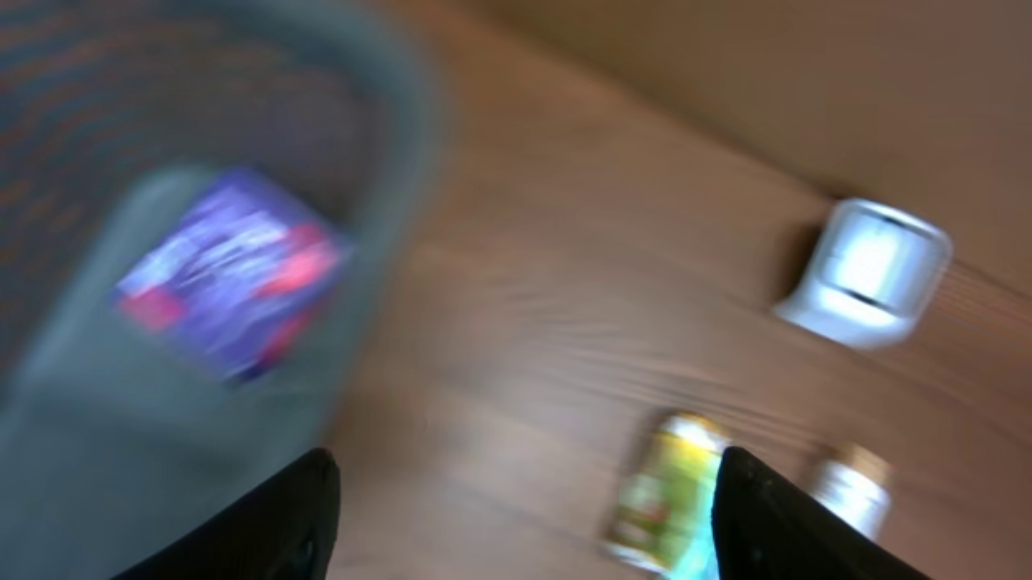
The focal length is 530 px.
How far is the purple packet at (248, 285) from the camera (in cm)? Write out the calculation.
Real span ≈ 12.2 cm
Endpoints: (175, 228), (303, 329)
Span in pixels = √((303 - 175)² + (329 - 228)²) = 163 px
Depth = focal length × real span / span in pixels = 530 × 12.2 / 163 = 39.7 cm
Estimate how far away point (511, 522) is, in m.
0.473
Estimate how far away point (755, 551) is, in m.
0.069
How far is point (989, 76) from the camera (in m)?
0.415
